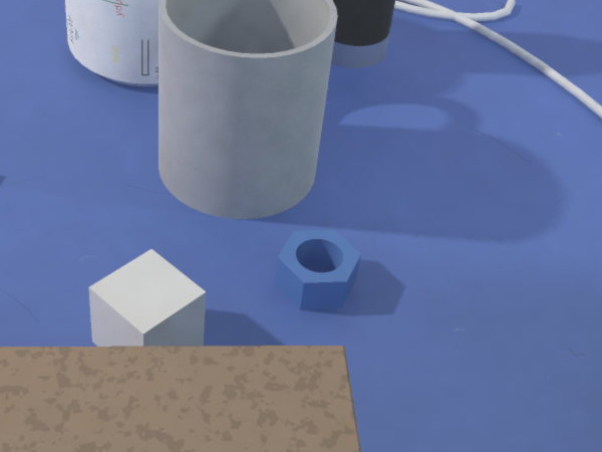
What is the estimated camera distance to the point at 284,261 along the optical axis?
0.434 metres

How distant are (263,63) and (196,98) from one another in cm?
3.7

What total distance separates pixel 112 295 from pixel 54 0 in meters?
0.276

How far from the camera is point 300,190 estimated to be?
1.585ft

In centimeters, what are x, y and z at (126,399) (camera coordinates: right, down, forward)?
(-5.3, 5.2, 30.4)

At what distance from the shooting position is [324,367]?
0.321 meters

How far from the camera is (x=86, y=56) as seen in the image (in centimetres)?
53.8

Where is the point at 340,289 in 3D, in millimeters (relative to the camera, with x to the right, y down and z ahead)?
(17, 27, 432)

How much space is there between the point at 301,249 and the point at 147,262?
2.94 inches

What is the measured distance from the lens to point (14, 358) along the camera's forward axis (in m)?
0.311

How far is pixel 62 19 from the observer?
58.6 centimetres

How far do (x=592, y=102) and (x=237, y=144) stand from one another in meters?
0.228

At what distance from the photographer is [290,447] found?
0.975ft

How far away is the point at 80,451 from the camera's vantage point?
289 mm

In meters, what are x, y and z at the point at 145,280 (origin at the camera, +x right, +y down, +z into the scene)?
(-0.061, 0.022, 0.397)

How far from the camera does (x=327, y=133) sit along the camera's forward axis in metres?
0.531

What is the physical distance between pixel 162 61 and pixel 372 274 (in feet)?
0.439

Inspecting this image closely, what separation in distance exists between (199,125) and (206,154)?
0.050ft
